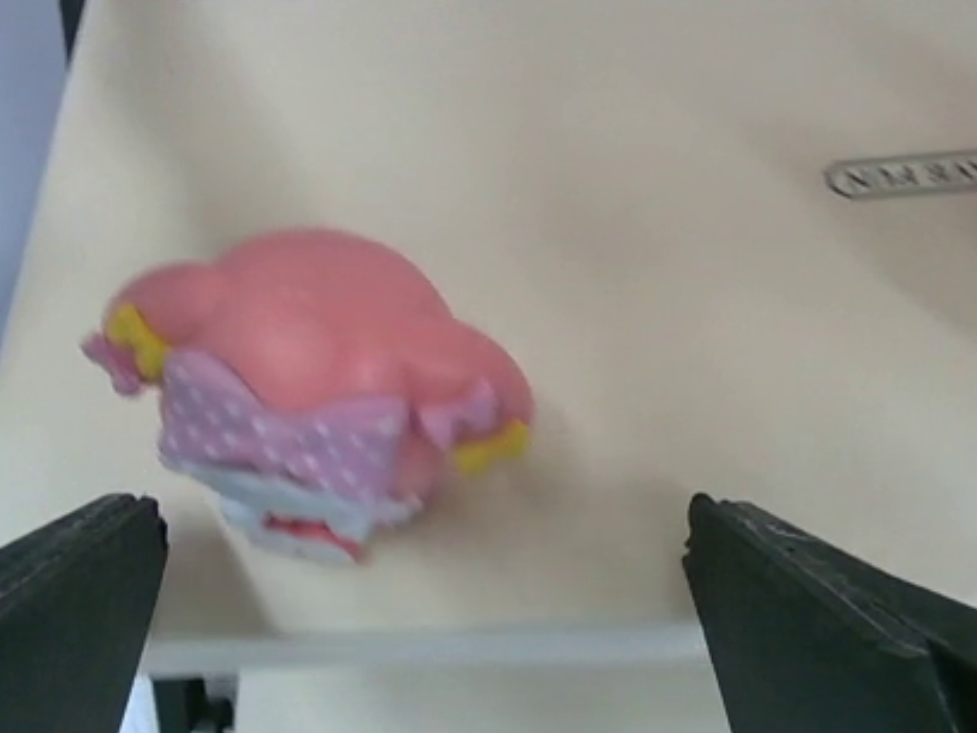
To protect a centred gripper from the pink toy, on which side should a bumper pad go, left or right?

left

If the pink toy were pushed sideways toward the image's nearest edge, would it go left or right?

left

